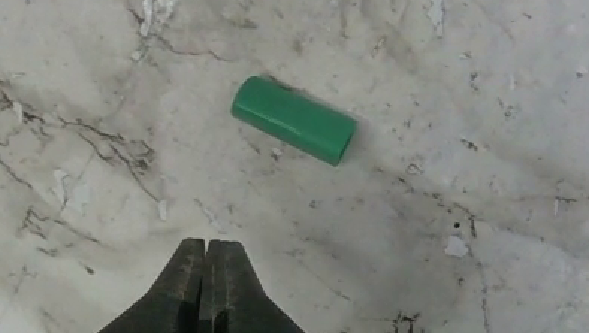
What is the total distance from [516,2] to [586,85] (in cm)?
2.5

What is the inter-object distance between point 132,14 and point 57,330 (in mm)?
111

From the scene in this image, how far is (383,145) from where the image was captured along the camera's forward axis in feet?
0.546

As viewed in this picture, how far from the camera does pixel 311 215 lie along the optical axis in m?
0.177

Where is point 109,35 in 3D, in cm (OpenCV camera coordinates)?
(-5.2, -3.7, 17.8)

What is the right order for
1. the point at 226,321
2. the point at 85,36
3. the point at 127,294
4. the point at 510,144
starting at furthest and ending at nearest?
the point at 127,294 → the point at 85,36 → the point at 510,144 → the point at 226,321

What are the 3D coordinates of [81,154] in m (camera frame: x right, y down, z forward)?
(-0.065, -0.004, 0.191)

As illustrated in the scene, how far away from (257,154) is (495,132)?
61 mm

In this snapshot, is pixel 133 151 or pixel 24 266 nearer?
pixel 133 151

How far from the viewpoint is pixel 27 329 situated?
217 mm

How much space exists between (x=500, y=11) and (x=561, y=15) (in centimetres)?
1.3

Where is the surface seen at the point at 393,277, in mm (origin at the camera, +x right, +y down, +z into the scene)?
(26, 30, 176)

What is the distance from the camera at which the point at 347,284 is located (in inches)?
7.08

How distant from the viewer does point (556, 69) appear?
0.151 m

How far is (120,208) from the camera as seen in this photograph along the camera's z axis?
0.193m

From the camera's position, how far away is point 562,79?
0.151 metres

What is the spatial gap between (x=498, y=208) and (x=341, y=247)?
4.1 centimetres

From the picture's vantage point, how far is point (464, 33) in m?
0.154

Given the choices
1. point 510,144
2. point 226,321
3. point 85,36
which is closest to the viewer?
point 226,321

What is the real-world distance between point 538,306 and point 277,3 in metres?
0.101

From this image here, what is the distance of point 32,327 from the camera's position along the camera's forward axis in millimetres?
216

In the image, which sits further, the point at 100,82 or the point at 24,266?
the point at 24,266

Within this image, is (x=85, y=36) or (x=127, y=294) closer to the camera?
(x=85, y=36)
